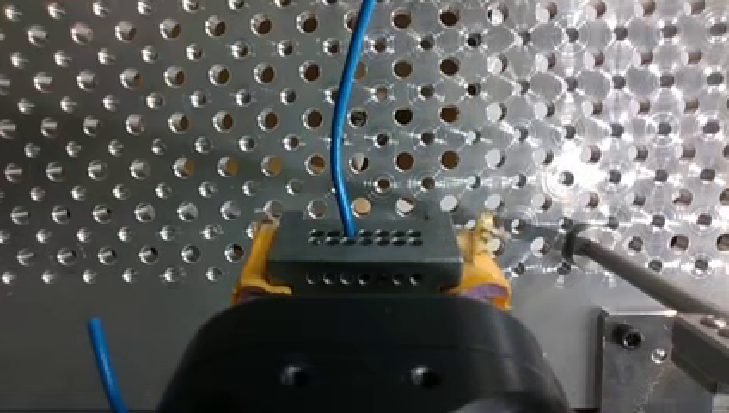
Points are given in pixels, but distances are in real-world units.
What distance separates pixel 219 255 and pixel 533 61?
0.165 meters

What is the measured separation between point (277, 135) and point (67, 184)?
0.101 m

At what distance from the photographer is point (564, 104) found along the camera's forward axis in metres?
0.222

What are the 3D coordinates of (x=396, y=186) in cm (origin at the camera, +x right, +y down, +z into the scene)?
(1.5, -1.2, 23.1)

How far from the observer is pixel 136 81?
9.09 inches

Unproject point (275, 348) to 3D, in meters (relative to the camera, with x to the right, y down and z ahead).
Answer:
(-0.013, 0.020, 0.076)

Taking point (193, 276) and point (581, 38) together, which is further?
point (193, 276)

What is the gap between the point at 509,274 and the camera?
235 mm

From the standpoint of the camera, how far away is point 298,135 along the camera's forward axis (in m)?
0.230

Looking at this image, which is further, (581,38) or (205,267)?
(205,267)

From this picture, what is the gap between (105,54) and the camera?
23.0cm

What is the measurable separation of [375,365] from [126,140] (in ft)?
0.662

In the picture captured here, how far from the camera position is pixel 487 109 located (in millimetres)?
224

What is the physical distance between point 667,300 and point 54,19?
10.40 inches

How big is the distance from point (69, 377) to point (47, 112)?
12.8cm

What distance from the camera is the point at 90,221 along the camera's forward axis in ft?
0.791

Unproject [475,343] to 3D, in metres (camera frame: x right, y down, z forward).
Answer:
(0.017, 0.019, 0.077)

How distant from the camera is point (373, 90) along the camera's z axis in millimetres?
225

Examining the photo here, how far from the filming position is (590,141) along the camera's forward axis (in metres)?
0.224

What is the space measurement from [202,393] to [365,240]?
5.4cm
